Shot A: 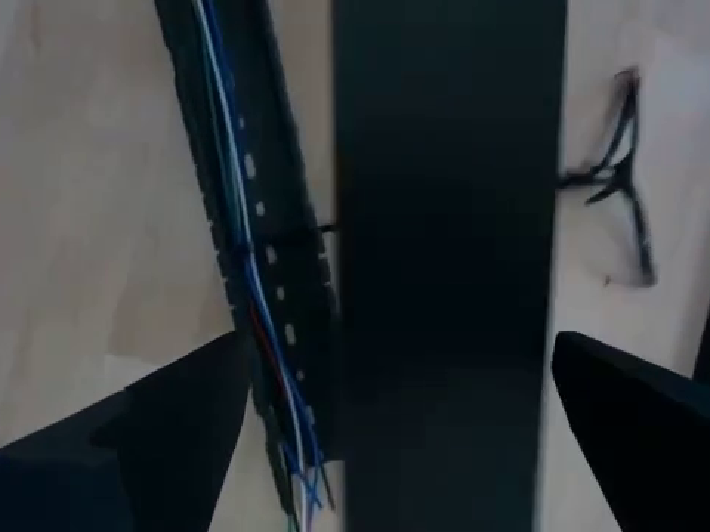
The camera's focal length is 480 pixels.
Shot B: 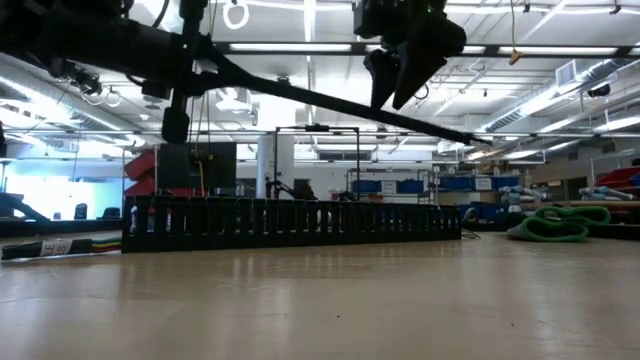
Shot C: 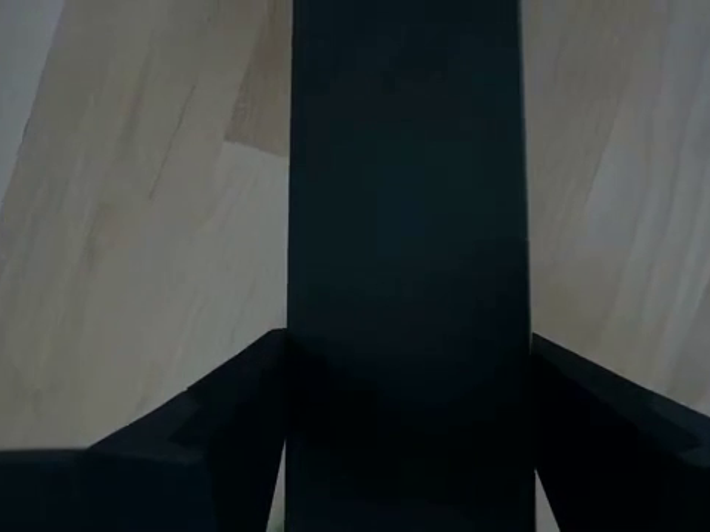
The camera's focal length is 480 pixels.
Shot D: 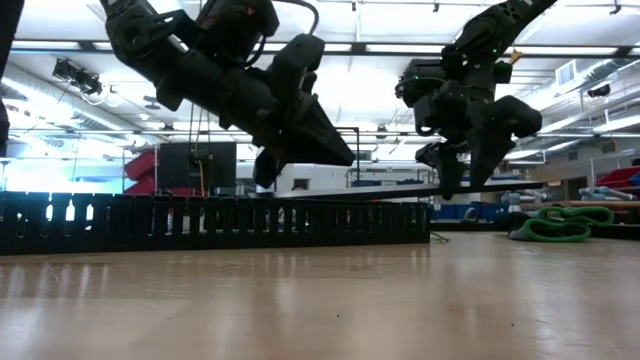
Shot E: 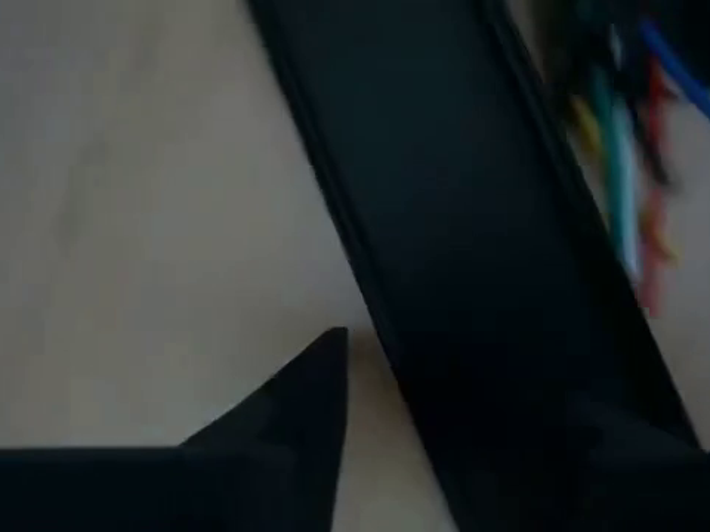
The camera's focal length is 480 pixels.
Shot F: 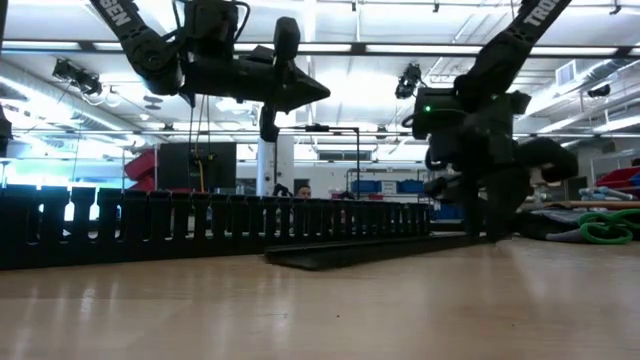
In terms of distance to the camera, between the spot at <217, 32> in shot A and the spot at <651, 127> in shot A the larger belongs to the spot at <651, 127> in shot A.
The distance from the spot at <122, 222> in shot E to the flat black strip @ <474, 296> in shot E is 7.4 centimeters.
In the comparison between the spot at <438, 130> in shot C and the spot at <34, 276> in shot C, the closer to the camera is the spot at <438, 130> in shot C.
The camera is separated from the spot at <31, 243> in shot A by 25.2 centimeters.
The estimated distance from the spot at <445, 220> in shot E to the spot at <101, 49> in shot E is 8.0 centimeters.
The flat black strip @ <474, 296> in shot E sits 9.5 centimeters from the camera.
